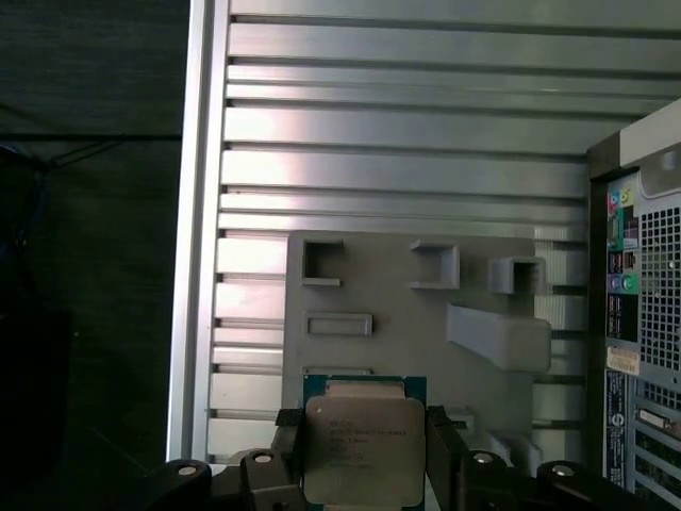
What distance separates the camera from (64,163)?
1.149m

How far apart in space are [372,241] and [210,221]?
0.147m

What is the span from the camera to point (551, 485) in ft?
0.341

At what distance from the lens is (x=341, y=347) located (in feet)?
1.200

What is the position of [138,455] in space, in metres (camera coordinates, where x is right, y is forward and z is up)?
(-0.568, 1.191, -0.556)

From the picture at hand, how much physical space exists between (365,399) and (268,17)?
1.225 ft

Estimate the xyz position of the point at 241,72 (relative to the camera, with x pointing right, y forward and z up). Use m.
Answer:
(-0.089, 0.386, 0.172)

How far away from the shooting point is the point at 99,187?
4.072ft

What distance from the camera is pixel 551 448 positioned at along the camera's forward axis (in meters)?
0.370

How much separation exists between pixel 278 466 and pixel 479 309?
0.980 ft

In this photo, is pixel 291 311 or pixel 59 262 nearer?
pixel 291 311

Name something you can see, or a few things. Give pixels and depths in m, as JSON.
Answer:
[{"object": "tray", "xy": [399, 320], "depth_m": 0.368}, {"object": "cpu", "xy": [364, 448], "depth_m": 0.149}]

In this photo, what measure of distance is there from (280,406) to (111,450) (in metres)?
1.099

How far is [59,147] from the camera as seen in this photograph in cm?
115.5

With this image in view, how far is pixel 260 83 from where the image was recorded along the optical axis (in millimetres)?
388

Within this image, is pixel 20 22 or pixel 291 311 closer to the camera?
pixel 291 311

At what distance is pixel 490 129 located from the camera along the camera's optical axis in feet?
1.257

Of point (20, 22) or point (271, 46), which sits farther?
point (20, 22)
